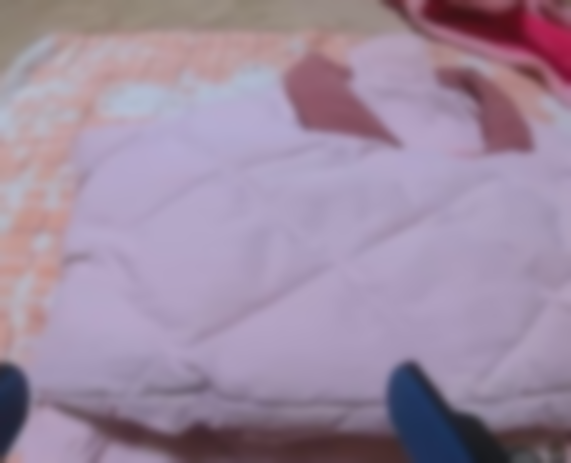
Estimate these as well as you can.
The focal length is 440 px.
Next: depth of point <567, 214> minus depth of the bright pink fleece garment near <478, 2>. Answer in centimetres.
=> -29.2
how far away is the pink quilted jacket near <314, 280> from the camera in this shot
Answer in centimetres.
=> 18.9
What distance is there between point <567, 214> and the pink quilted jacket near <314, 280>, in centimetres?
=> 18.0
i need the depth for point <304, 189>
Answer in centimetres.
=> 22.2
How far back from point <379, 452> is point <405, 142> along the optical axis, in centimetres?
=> 16.9
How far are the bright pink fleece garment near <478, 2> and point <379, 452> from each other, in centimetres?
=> 60.4
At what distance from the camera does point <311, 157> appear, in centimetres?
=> 23.7
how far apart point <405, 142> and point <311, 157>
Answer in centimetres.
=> 14.8
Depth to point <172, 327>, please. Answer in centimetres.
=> 17.4
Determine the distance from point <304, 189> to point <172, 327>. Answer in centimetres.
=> 9.5
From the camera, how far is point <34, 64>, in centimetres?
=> 43.4
